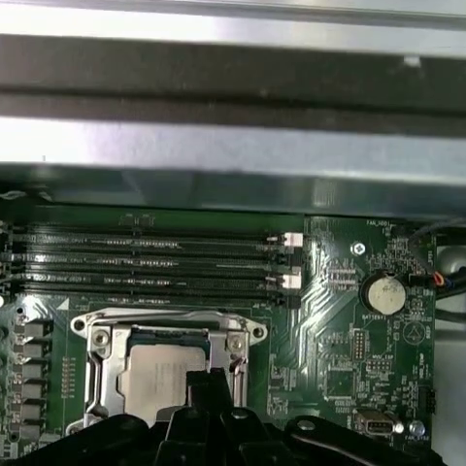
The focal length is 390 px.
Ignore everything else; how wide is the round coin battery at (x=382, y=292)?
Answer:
I'd put it at 2.4 cm.
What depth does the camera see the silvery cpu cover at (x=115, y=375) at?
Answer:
The silvery cpu cover at (x=115, y=375) sits about 19.5 cm away.
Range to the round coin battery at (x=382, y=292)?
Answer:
I'd say 20.0 cm.
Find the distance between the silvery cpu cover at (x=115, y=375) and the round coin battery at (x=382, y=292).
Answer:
About 14.5 cm, straight-line.
